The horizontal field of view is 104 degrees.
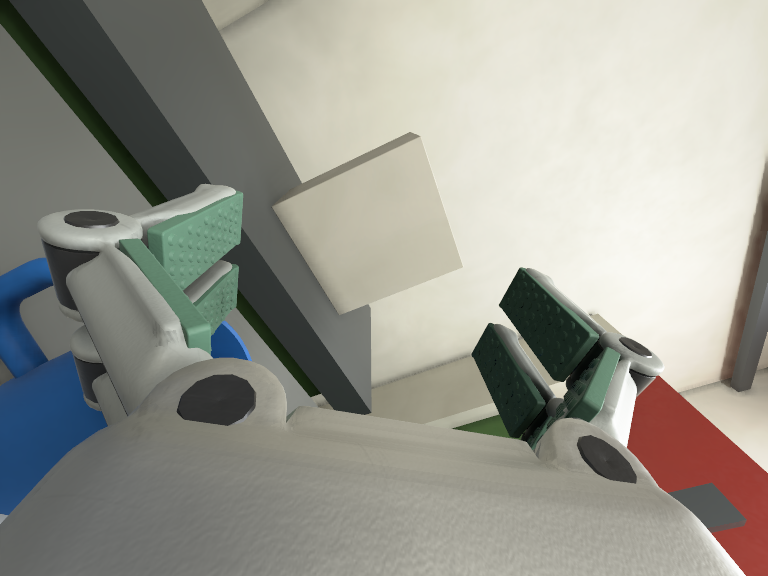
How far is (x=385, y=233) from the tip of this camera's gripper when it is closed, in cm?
58.1

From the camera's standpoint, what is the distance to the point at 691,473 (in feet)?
3.56

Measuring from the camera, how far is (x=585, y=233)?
1.41 m

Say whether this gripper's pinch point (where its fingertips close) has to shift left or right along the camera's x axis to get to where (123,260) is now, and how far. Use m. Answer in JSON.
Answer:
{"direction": "left", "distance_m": 0.045}

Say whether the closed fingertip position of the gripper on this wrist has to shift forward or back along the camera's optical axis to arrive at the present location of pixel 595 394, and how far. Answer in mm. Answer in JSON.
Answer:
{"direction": "back", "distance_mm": 67}

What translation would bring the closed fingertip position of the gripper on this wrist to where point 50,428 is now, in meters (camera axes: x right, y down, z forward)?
(-0.110, 0.049, -0.027)

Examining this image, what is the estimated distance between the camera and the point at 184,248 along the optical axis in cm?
7.9

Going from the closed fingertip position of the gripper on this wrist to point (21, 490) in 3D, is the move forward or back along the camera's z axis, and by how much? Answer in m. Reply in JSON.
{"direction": "back", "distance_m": 0.020}

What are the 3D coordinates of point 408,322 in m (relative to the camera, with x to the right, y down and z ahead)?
(0.133, 0.187, 1.622)

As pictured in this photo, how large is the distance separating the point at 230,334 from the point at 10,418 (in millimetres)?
77

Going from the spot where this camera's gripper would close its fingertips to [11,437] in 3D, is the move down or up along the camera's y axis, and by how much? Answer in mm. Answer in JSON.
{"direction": "down", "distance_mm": 54}

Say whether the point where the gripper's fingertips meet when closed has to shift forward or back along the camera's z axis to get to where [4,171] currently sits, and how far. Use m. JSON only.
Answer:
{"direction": "forward", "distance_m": 0.064}

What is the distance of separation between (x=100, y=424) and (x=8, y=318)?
0.232ft

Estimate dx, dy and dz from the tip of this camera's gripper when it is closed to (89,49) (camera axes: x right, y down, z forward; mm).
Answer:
(-378, -308, 258)

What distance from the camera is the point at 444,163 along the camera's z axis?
4.023 ft

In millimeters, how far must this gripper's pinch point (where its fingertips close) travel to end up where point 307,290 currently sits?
569

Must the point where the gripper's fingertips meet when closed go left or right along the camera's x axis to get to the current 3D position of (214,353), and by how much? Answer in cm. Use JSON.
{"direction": "left", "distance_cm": 8.9}

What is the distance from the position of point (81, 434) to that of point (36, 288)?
0.195 ft

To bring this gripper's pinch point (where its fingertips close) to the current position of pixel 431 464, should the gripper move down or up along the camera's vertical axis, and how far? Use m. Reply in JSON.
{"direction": "down", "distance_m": 0.022}

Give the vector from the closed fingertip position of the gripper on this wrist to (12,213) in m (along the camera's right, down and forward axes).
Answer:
(-0.231, -0.046, 0.060)
